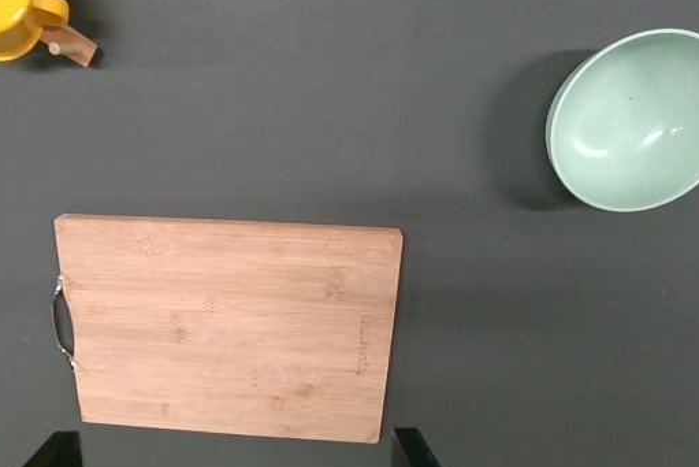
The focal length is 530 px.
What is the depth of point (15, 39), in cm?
39.5
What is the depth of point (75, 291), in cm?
53.4
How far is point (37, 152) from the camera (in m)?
0.498
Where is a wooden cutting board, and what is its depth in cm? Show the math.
Position in the image: (220, 326)
Edge pixels: (71, 320), (390, 336)
Apparent span = √((390 - 71)² + (336 - 320)²) = 319 px
Actual span ≈ 32.6 cm
Depth = focal length · actual span / apparent span = 530 · 32.6 / 319 = 54.2 cm
